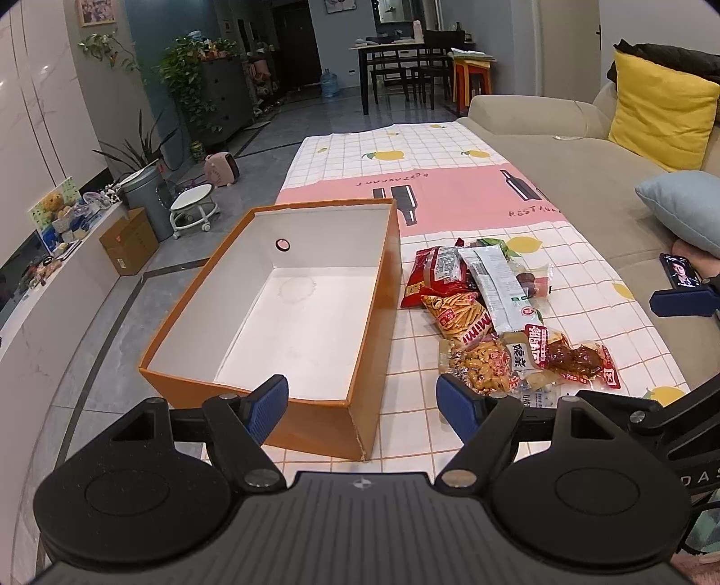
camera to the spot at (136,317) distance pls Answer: 113.1 centimetres
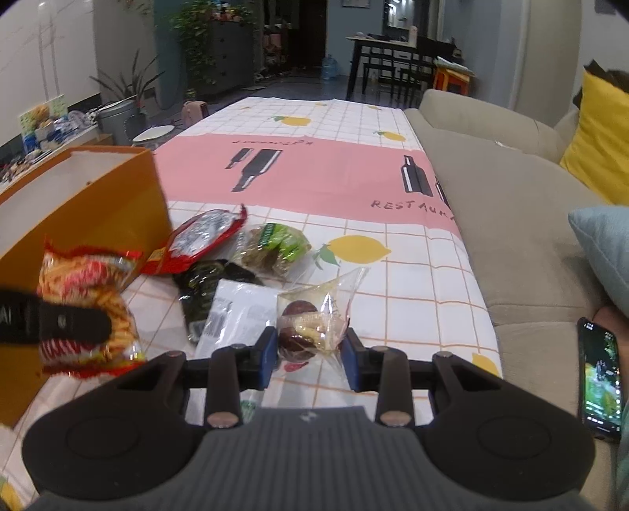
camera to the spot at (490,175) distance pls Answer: 49.9 centimetres
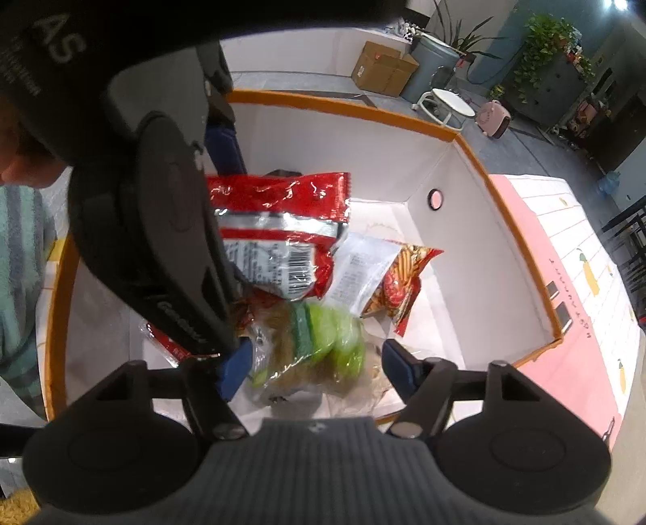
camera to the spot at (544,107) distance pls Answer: 211.5 centimetres
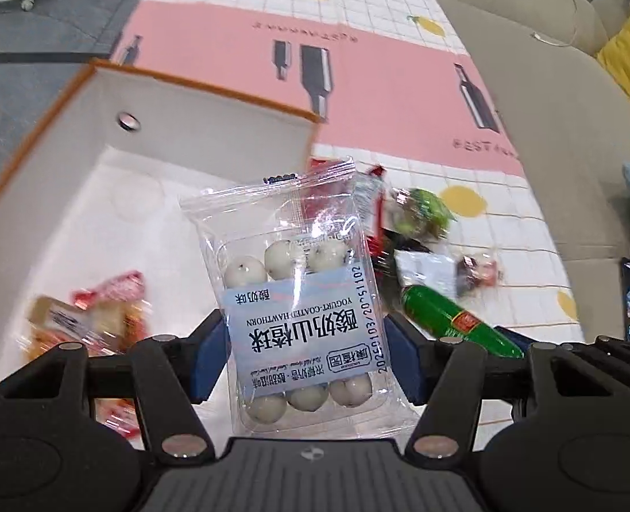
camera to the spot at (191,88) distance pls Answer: 32.3 centimetres
